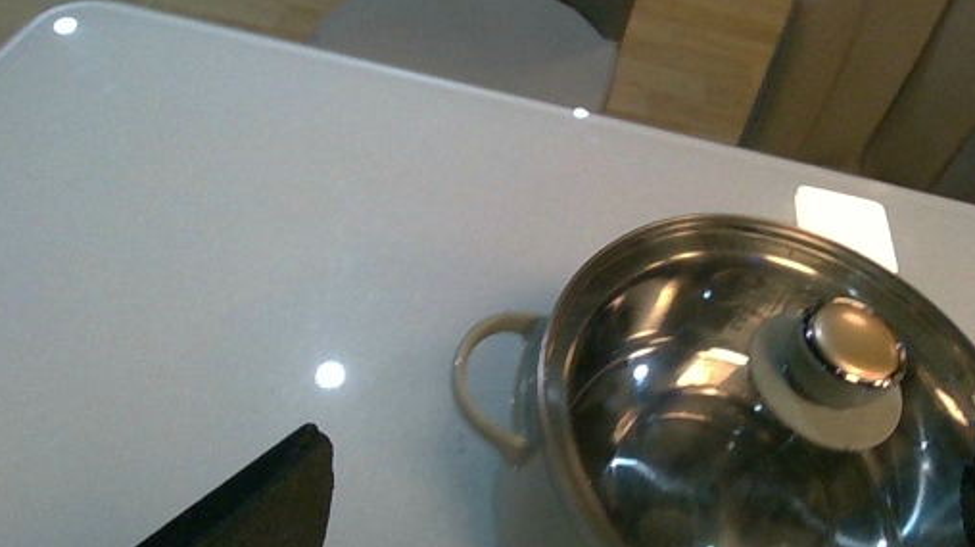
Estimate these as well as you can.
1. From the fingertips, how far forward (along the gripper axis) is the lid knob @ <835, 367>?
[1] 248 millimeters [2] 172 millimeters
2
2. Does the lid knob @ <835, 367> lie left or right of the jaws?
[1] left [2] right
2
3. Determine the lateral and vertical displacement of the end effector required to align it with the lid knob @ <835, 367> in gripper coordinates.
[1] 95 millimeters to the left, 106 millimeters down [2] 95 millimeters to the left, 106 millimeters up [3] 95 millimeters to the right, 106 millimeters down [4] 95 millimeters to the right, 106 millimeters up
3
